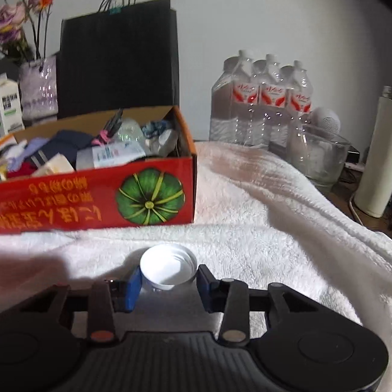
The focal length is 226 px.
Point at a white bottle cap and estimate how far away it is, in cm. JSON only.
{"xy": [167, 267], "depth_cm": 14.6}
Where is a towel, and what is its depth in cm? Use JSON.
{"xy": [259, 241], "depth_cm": 18.1}
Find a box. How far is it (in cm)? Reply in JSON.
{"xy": [72, 204], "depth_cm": 18.4}
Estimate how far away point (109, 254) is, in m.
0.183
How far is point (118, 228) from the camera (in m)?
0.204
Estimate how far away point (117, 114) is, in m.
0.288
